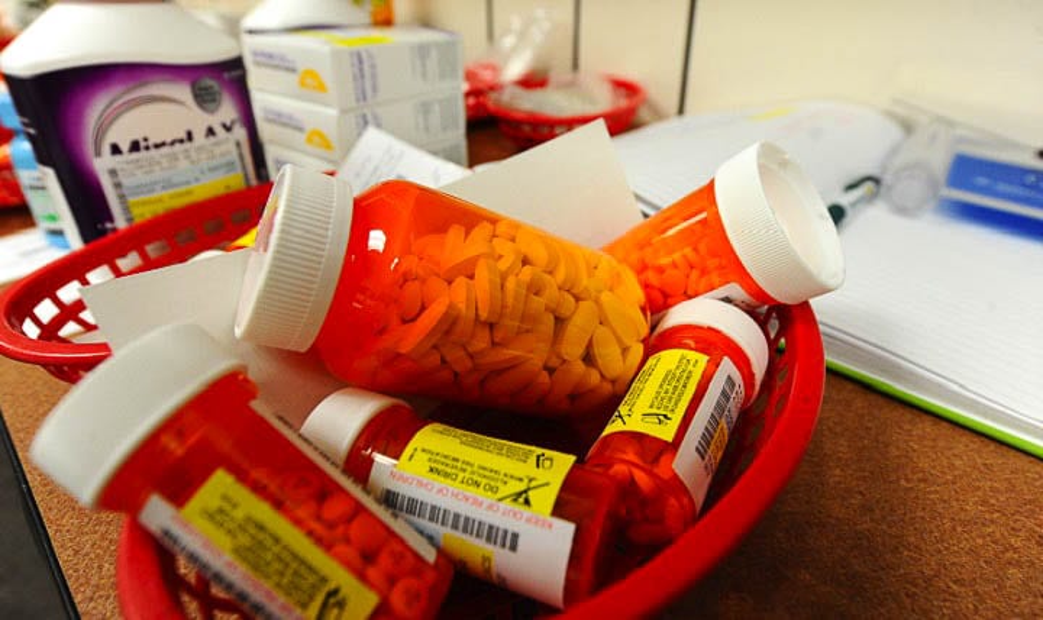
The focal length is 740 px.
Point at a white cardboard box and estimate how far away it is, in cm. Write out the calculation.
Position in the image: (352, 64)
Endpoints: (248, 64), (462, 61)
Apparent span = √((462 - 248)² + (64 - 61)²) = 214 px
True span ≈ 11.1 cm
Depth = focal length · true span / apparent span = 740 · 11.1 / 214 = 38.4 cm
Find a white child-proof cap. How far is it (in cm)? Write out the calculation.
Position in the image: (125, 406)
Endpoints: (45, 472), (209, 335)
Apparent span = √((209 - 45)² + (472 - 335)²) = 214 px
True span ≈ 4.4 cm
Depth = focal length · true span / apparent span = 740 · 4.4 / 214 = 15.2 cm
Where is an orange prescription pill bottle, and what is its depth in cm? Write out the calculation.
Position in the image: (439, 299)
Endpoints: (254, 249), (642, 351)
Apparent span = √((642 - 254)² + (351 - 249)²) = 401 px
True span ≈ 11.4 cm
Depth = focal length · true span / apparent span = 740 · 11.4 / 401 = 21.0 cm
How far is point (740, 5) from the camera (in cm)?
45.6
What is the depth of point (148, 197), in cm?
33.3
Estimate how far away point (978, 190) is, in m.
0.367
